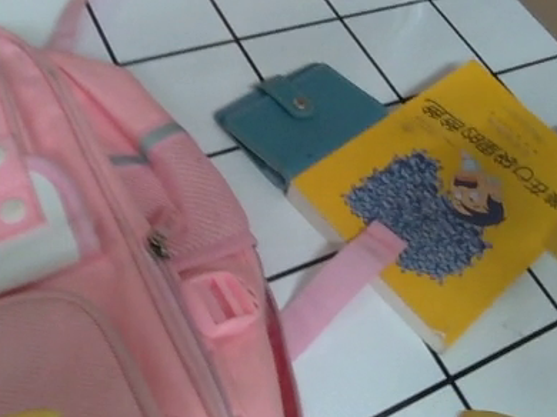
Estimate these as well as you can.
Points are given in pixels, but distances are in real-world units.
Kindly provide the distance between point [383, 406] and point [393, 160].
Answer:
0.168 m
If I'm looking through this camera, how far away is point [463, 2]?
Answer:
0.548 m
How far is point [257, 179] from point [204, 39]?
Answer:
0.139 m
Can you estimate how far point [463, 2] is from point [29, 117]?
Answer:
0.420 m
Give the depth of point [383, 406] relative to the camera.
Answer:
0.320 m
